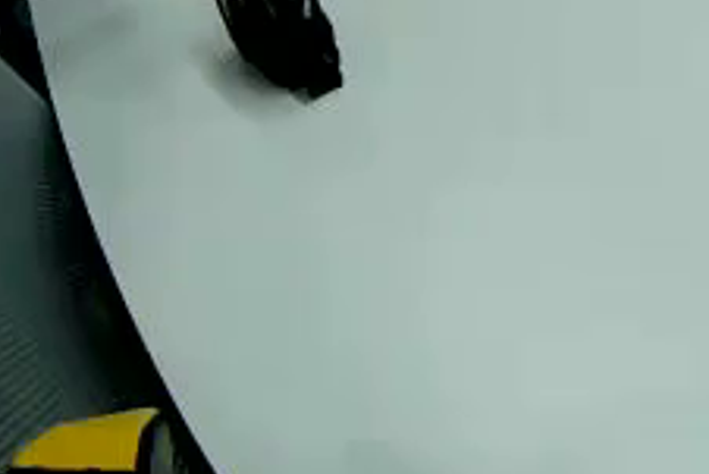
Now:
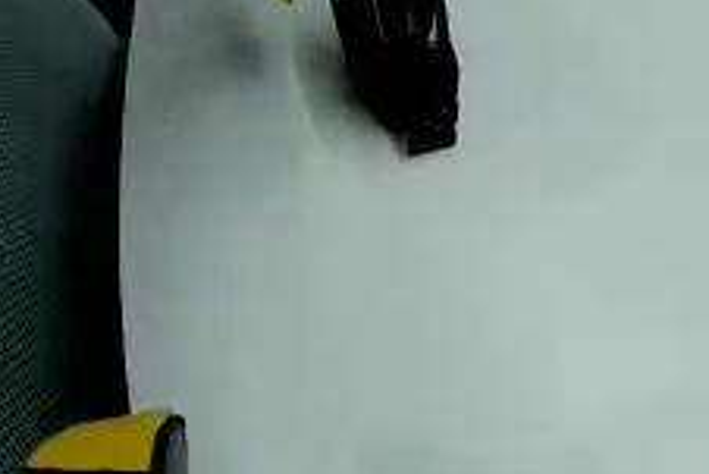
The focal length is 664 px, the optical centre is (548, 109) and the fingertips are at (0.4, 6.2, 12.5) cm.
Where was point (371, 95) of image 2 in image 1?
[265, 66]
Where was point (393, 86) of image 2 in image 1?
[282, 55]
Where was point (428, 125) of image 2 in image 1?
[318, 76]
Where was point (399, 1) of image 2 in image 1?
out of view
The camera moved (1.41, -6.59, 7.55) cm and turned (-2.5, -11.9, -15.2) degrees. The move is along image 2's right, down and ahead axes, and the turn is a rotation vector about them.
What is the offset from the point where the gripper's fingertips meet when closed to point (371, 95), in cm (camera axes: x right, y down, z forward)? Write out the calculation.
Match in image 1: (265, 66)
Lens distortion: significant, but it mostly cancels in the depth
Without the rotation = (265, 66) rotated by (2.5, 11.9, 15.2) degrees = (437, -11)
Parallax in y = -11 - 95 = -106 px
Pixels from centre = -11 - 109 = -120 px
Depth = (focal length * move down - pixels from centre * move ahead) / parallax = (664 * (-6.59) - (-120) * 7.55) / (-106) = (-4375.76 - (-906)) / (-106) = -3469.76 / (-106) = 32.7 cm
Right of the camera ≈ -8.9 cm
Down from the camera ≈ -0.7 cm
From the fingertips = (right, down, depth) - fingertips = (-8.9, -0.7, 32.7) - (0.4, 6.2, 12.5) = (-9.3, -6.9, 20.2) cm
Between the fingers? no
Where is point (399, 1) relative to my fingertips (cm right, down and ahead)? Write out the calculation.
Match in image 1: out of view, so can't triangulate
Estimated depth ≈ 29.3 cm
Right of the camera ≈ -6.8 cm
Down from the camera ≈ -4.9 cm
From the fingertips = (right, down, depth) - fingertips = (-6.8, -4.9, 29.3) - (0.4, 6.2, 12.5) = (-7.2, -11.1, 16.8) cm
Between the fingers? no
